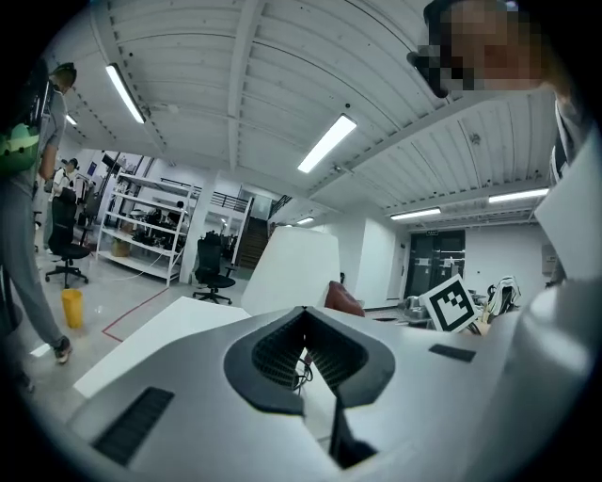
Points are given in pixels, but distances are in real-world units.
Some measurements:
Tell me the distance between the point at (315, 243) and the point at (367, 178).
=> That's roughly 9.5 feet.
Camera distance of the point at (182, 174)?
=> Close to 14.4 feet.
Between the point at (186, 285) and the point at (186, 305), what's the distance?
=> Best guess: 8.4 feet.
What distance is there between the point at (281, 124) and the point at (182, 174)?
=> 17.3 feet or so.
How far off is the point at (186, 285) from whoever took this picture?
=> About 7.4 feet.
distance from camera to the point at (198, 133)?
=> I'd estimate 6.3 feet.
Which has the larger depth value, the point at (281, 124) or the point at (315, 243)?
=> Farther: the point at (281, 124)
